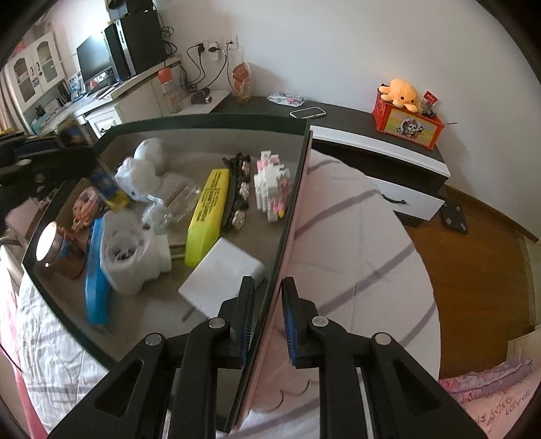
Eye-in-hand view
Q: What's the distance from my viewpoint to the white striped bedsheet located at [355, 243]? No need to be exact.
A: I'd say 16 cm.
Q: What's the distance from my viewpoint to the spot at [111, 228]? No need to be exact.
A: I'd say 12 cm.
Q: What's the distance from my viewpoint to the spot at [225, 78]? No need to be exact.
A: I'd say 91 cm.
